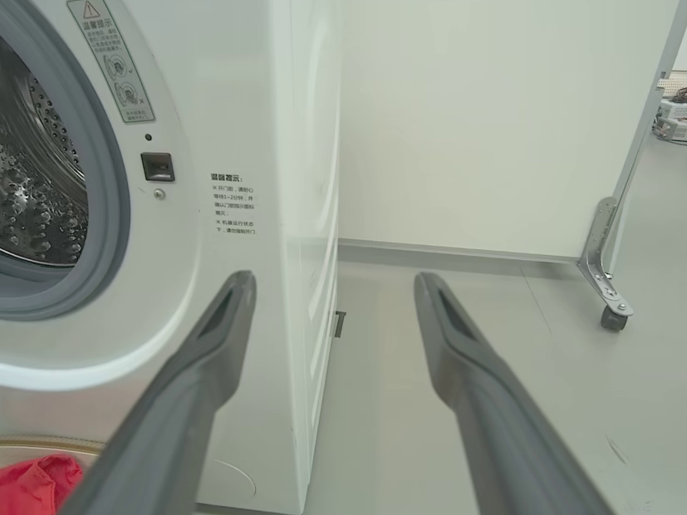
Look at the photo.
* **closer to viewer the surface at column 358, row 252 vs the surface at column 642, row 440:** the surface at column 642, row 440
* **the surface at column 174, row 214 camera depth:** 29.8 cm
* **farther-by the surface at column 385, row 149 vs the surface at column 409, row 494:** 33.1 cm
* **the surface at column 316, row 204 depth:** 41.6 cm
